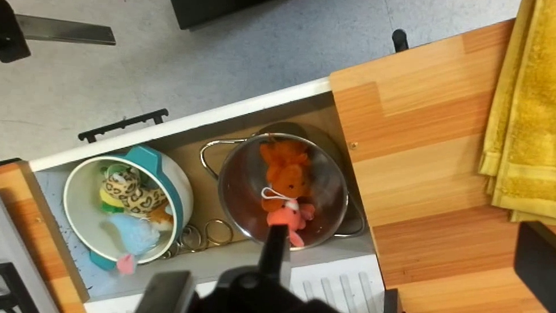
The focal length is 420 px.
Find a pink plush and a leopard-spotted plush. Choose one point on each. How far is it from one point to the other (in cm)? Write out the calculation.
Pink plush: pixel (292, 216), depth ≈ 43.7 cm
Leopard-spotted plush: pixel (142, 198), depth ≈ 44.6 cm
Difference in the image plane ≈ 16.1 cm
Depth difference = 44.6 - 43.7 = 0.9 cm
Straight-line distance = √(difference in the image plane² + depth difference²) = √(16.1² + 0.9²) = 16.1 cm
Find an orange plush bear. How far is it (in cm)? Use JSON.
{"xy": [284, 154], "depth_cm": 42.4}
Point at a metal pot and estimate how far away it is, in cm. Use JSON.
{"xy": [241, 177], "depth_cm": 44.2}
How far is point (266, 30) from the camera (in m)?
0.892
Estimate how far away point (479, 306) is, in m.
0.377
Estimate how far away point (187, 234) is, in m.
0.516
